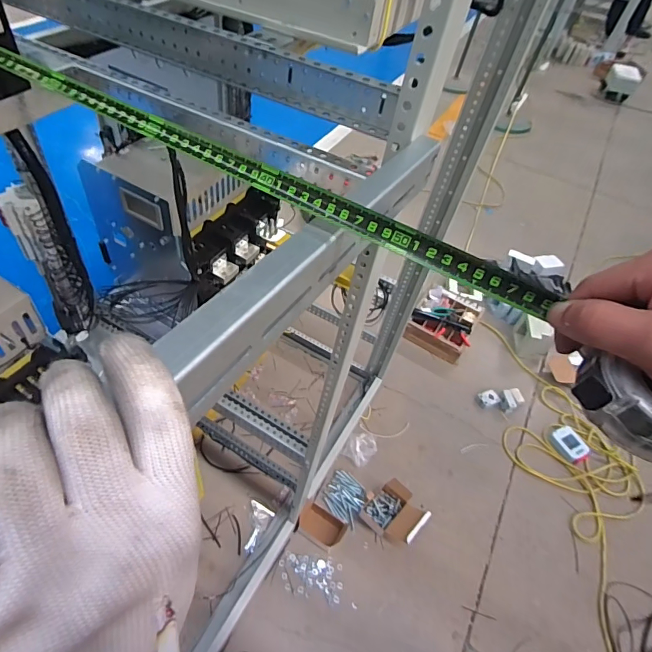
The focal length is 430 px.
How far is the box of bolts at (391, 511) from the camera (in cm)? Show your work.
Edges: (368, 495), (416, 536)
Physical size ~ 21.6 cm
Size in pixels = sqrt((416 - 368)**2 + (536 - 495)**2) = 63 px
Distance = focal length * physical size / size in pixels = 430 * 21.6 / 63 = 147.4 cm
